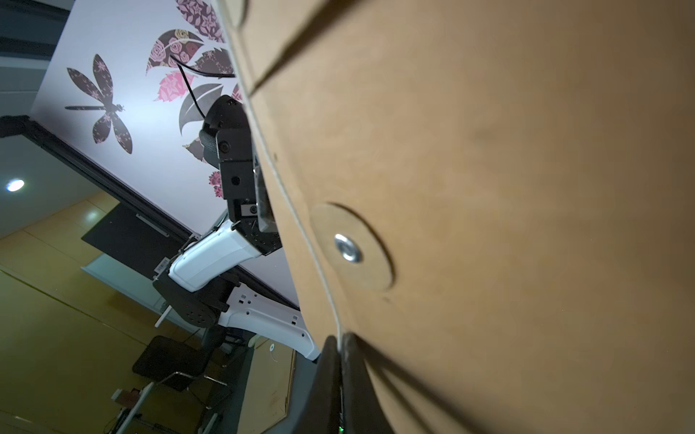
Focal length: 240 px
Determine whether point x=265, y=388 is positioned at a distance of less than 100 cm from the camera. yep
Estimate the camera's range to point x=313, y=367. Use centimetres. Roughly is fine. around 69 cm
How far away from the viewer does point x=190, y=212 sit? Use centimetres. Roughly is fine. around 73 cm
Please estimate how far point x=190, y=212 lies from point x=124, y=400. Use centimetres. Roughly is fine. around 248 cm
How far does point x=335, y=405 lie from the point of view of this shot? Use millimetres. around 65 mm
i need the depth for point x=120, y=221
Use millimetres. around 776 mm
